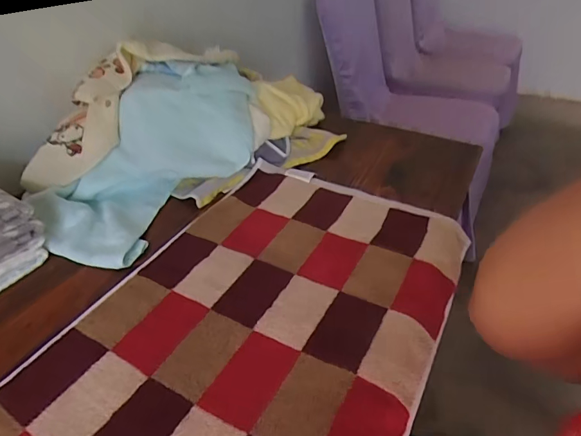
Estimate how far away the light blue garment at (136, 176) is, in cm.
58.8
